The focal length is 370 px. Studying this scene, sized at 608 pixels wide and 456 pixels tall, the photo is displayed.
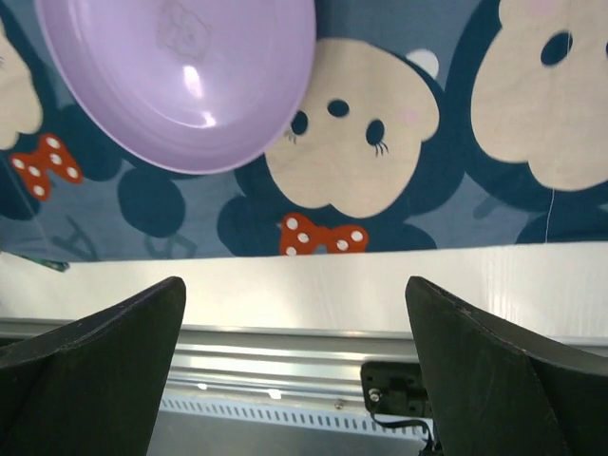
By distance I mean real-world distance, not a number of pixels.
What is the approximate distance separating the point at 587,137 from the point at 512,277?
11.7 cm

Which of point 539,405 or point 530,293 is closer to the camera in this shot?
point 539,405

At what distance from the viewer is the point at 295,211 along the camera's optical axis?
31.5cm

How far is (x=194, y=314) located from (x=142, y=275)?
0.071 m

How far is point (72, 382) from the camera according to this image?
0.247 ft

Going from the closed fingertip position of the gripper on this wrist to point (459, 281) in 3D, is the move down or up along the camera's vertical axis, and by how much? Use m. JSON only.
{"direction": "down", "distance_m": 0.022}

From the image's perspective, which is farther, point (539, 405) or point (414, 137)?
point (414, 137)

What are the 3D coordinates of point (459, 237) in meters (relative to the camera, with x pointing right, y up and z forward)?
(0.122, -0.005, 0.292)

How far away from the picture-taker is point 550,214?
266 millimetres

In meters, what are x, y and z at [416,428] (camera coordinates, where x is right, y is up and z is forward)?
(0.124, -0.219, 0.408)

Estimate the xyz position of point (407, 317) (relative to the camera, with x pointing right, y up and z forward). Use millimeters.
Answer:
(96, -80, 346)

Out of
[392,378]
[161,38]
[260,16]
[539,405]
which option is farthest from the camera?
[392,378]

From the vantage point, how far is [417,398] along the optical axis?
38.1 cm

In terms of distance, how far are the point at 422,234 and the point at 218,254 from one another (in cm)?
18.7

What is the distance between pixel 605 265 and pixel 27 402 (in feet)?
1.140

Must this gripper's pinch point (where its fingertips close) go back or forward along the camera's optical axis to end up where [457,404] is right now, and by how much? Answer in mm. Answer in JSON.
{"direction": "back", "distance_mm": 47}

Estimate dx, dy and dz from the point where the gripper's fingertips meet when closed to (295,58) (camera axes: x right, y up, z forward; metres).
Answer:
(-0.002, 0.134, 0.096)

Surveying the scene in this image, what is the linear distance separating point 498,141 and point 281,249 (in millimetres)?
192

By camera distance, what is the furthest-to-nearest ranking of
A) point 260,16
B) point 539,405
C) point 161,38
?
point 161,38
point 260,16
point 539,405

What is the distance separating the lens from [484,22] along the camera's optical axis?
0.222m

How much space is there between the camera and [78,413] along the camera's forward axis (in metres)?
0.077

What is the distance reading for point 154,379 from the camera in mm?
117

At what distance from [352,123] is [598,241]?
19.8 cm

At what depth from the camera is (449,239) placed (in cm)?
29.4

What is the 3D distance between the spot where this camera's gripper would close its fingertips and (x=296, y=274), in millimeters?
202

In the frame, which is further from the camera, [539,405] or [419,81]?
[419,81]

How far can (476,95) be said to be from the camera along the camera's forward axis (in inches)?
9.51
